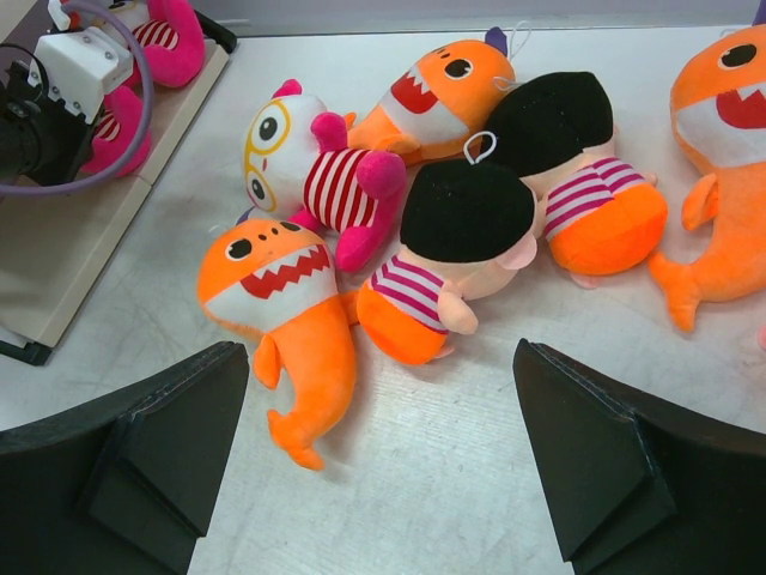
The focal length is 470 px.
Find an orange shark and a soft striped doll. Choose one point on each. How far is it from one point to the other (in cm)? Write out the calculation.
Orange shark: at (267, 286), depth ~ 38.7 cm
Soft striped doll: at (304, 174), depth ~ 43.9 cm
Difference across the image ~ 10.7 cm
Depth difference = 43.9 - 38.7 = 5.2 cm
Straight-line distance = sqrt(difference across the image**2 + depth difference**2) = sqrt(10.7**2 + 5.2**2) = 11.9 cm
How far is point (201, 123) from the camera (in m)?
0.643
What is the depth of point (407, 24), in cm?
61.0
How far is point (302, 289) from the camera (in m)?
0.391
